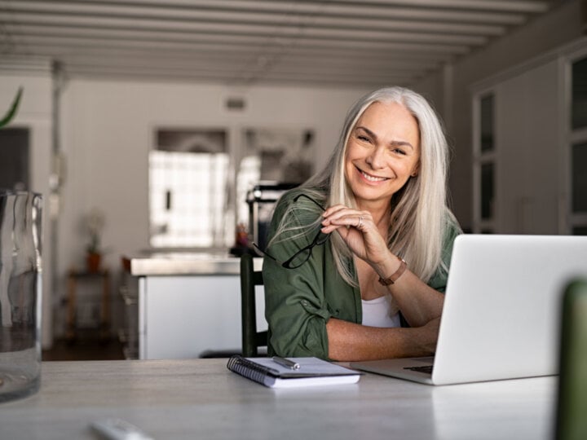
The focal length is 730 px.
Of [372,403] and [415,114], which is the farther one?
[415,114]

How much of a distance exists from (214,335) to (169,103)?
626 centimetres

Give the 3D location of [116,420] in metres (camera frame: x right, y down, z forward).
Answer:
(-0.23, 0.26, 0.95)

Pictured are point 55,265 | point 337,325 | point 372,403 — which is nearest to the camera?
point 372,403

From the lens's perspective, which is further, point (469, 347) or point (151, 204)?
point (151, 204)

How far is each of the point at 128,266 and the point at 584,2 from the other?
3821 mm

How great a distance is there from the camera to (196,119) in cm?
887

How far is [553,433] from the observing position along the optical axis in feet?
1.80

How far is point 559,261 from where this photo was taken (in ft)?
4.12

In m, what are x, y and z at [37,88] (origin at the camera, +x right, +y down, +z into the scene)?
(-2.73, -1.41, 7.77)

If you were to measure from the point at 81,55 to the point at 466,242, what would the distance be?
7.12 meters

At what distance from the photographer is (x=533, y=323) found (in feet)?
4.17

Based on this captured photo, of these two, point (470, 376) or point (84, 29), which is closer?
point (470, 376)

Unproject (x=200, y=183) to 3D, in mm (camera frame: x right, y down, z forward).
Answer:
(-1149, -447, 8938)

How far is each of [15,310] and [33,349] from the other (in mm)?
97

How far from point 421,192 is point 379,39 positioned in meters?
5.17

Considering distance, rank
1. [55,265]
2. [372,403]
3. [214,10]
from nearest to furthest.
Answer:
[372,403] < [214,10] < [55,265]

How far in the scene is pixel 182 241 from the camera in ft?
29.3

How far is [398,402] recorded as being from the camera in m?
1.13

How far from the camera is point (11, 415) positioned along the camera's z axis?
40.2 inches

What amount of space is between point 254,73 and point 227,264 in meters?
5.76

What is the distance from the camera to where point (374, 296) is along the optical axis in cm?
197

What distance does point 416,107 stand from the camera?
188 centimetres
